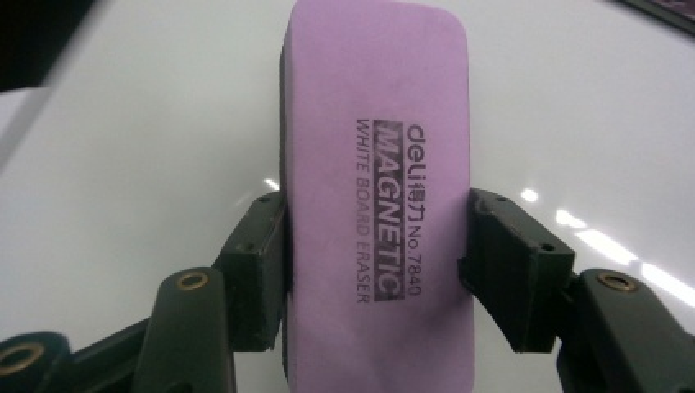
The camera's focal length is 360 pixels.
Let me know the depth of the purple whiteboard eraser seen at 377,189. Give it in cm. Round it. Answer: 9 centimeters
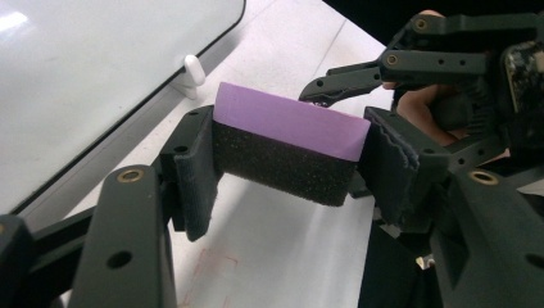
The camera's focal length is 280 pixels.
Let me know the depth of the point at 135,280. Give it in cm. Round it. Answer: 5 centimeters
